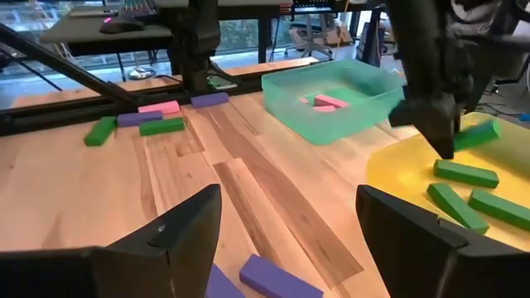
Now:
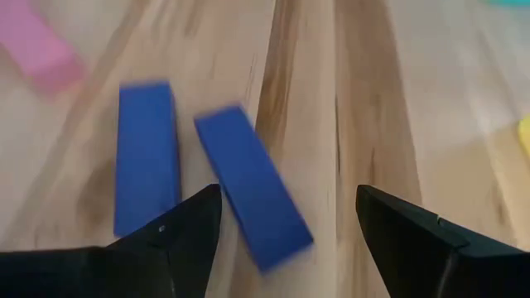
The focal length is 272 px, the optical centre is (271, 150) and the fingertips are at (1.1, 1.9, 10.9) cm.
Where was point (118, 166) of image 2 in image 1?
out of view
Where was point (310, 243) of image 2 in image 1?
[323, 294]
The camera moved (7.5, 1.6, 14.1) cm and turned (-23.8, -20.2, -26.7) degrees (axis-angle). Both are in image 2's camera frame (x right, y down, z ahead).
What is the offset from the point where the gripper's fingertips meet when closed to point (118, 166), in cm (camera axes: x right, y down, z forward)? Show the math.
Same point in image 1: out of view, so can't triangulate
Estimated depth ~ 11.4 cm
Right of the camera = (x - centre x) * depth / focal length = (118 - 271) * 11.4 / 272 = -6.4 cm
Down from the camera = (y - centre y) * depth / focal length = (166 - 150) * 11.4 / 272 = 0.7 cm
Offset = (right, down, depth) - fingertips = (-6.4, 0.7, 11.4) - (1.1, 1.9, 10.9) = (-7.5, -1.2, 0.5) cm
Would closing now pinch that exact spot? no
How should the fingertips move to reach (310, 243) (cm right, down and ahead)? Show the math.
Same point in image 1: (323, 294)
Lens distortion: small
With the camera's turn undone = (323, 294) rotated by (23.8, 20.2, 26.7) degrees = (371, 208)
Parallax in x = 371 - 310 = 61 px
Pixels from centre = 371 - 271 = 100 px
Depth = (focal length * move right - pixels from centre * move ahead) / parallax = (272 * 7.5 - 100 * 14.1) / 61 = (2040 - 1410) / 61 = 630 / 61 = 10.3 cm
Right of the camera = (x - centre x) * depth / focal length = (310 - 271) * 10.3 / 272 = 1.5 cm
Down from the camera = (y - centre y) * depth / focal length = (243 - 150) * 10.3 / 272 = 3.5 cm
Offset = (right, down, depth) - fingertips = (1.5, 3.5, 10.3) - (1.1, 1.9, 10.9) = (0.4, 1.6, -0.6) cm
Would closing now pinch that exact spot? maybe
